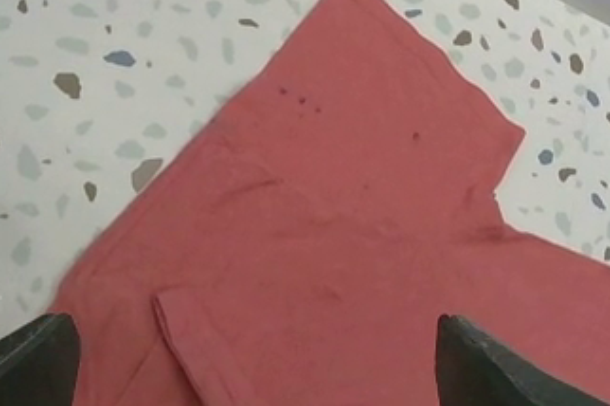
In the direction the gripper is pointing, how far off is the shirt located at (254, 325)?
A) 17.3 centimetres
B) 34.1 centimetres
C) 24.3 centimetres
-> A
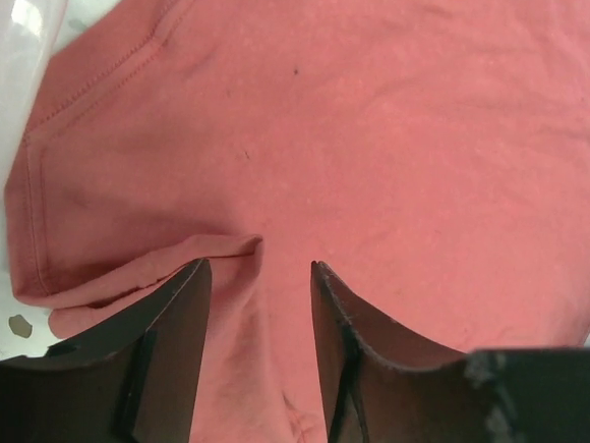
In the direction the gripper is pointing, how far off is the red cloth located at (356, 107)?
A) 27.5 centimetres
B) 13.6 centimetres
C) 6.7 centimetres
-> B
